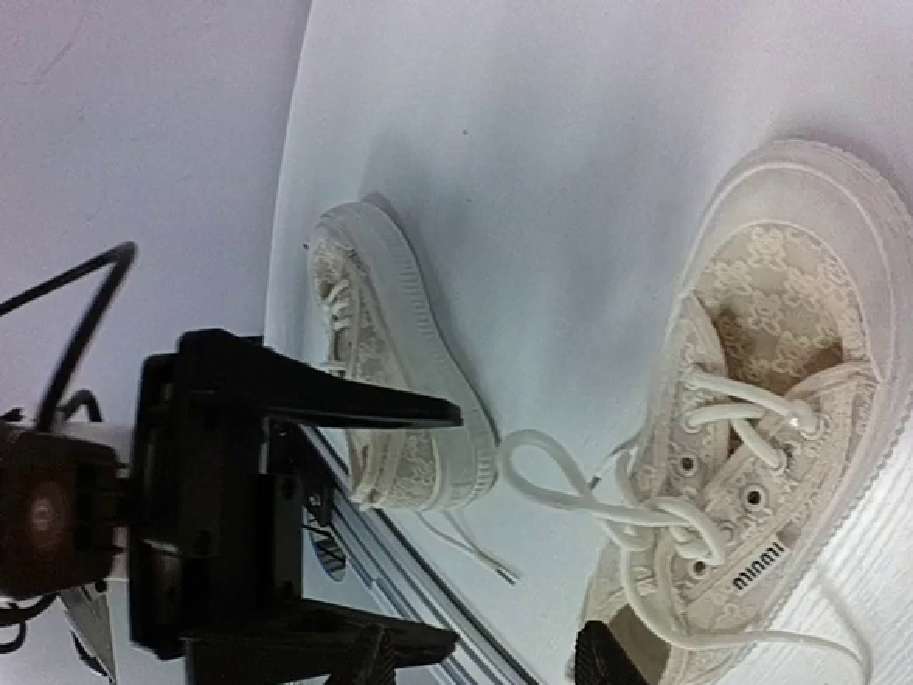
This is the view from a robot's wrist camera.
(1) In this picture, the shoe at (384, 340) is left of the gripper or right?
Solution: left
(2) Looking at the image, how far left or right of the fingertips is the sole at (468, 449) in centimeters?
Solution: left 1.3
(3) From where this photo was taken, how far away is the sole at (468, 449) in centimeters?
Solution: 32.9
(4) If we only count the gripper's forward direction, how far is the shoe at (384, 340) from the fingertips in centimeters?
Solution: 25.1
